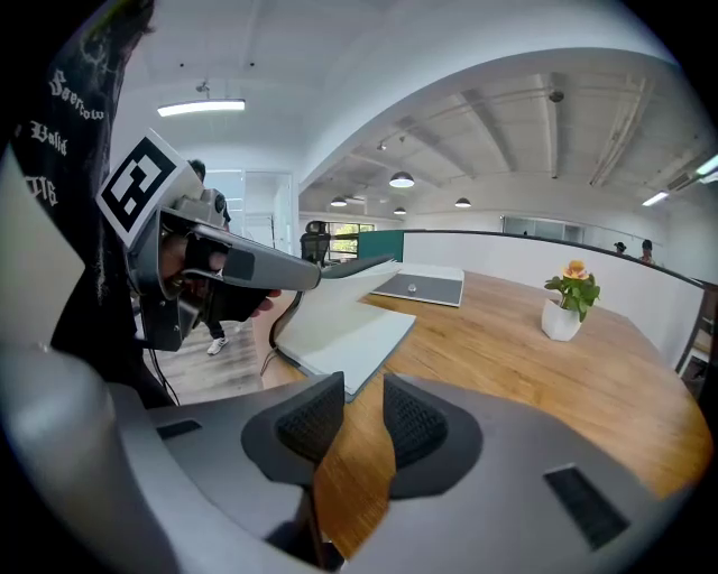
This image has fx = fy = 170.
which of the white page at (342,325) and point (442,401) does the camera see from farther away the white page at (342,325)
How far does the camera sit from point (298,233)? around 11.1 ft
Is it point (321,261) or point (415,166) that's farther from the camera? point (415,166)
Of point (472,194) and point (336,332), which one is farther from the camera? point (472,194)
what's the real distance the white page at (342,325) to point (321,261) around 6.9 ft
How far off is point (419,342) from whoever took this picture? around 0.8 ft
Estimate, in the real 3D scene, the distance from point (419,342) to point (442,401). around 0.6 ft
